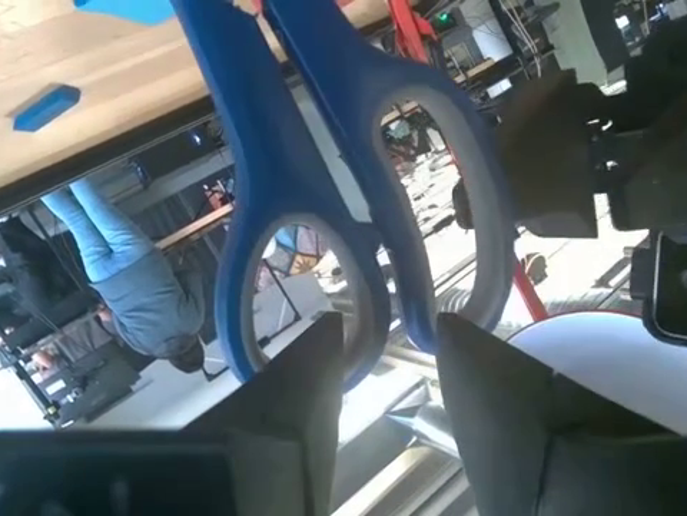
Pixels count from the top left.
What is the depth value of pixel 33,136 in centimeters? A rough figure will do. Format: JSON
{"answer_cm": 38}
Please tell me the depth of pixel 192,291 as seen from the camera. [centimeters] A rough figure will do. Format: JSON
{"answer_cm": 298}
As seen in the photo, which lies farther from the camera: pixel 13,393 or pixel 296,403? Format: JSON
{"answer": "pixel 13,393"}
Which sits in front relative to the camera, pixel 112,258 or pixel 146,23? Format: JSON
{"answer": "pixel 146,23"}
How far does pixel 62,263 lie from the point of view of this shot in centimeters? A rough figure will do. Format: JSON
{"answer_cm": 280}
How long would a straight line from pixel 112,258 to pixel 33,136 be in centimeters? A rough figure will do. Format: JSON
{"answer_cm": 240}
